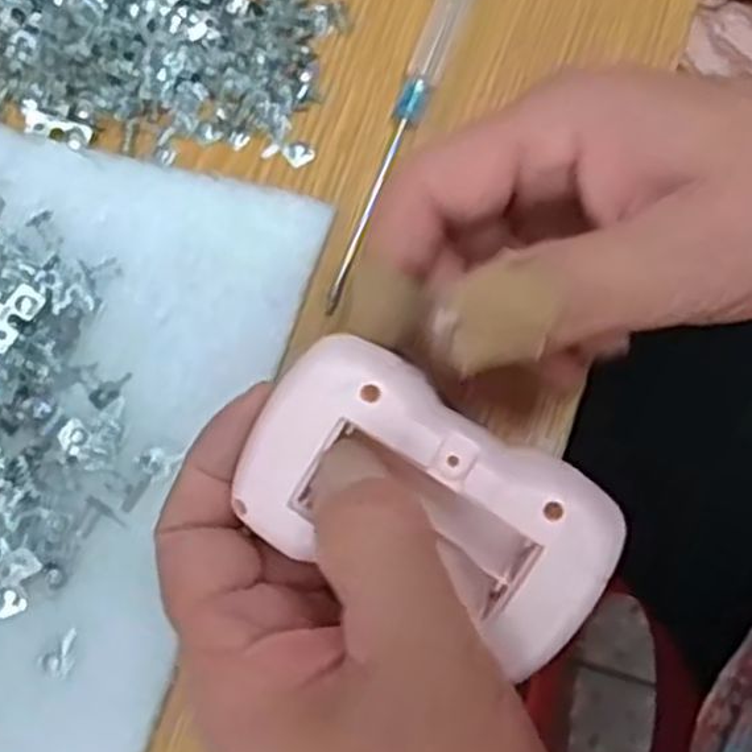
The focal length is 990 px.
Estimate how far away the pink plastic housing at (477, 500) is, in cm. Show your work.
Edges: (263, 408), (595, 607)
Physical size ≈ 8.8 cm
Size in the image = √((595 - 263)² + (607 - 408)²) = 387 px
Depth = focal length · physical size / size in the image = 990 · 8.8 / 387 = 22.5 cm
